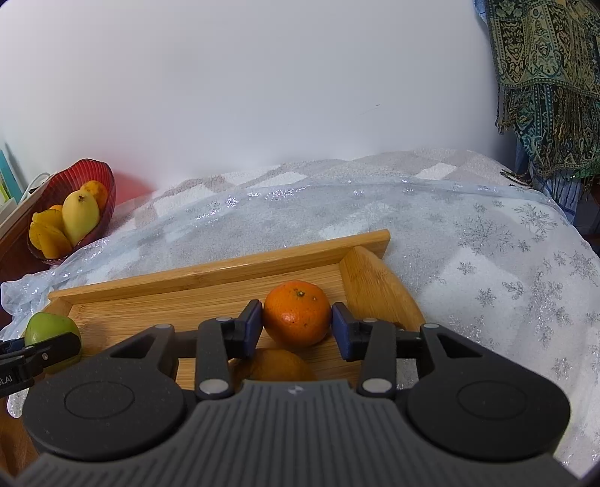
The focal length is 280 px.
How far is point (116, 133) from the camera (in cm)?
44.2
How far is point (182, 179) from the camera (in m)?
0.512
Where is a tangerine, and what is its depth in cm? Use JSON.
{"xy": [296, 312], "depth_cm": 13.5}
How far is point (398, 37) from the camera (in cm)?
33.9
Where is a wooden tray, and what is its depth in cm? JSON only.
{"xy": [210, 270], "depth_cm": 21.9}
